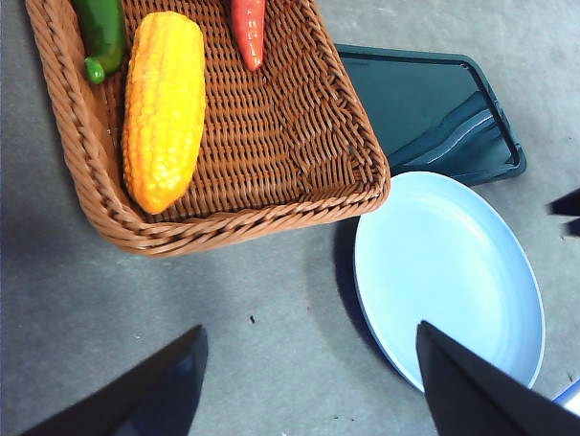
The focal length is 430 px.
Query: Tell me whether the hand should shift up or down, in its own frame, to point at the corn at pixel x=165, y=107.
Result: Up.
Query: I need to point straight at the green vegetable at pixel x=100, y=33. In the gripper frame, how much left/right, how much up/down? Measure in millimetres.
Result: 136 millimetres to the left; 91 millimetres up.
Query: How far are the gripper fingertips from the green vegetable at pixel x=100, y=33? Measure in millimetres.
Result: 257 millimetres.
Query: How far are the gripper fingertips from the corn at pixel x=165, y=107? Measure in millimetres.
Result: 191 millimetres.
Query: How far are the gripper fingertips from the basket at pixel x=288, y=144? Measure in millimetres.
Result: 257 millimetres.
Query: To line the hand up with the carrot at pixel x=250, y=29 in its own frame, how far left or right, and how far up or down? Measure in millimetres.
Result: 53 millimetres to the left; 100 millimetres up.
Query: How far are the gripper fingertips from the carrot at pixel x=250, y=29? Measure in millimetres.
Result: 308 millimetres.
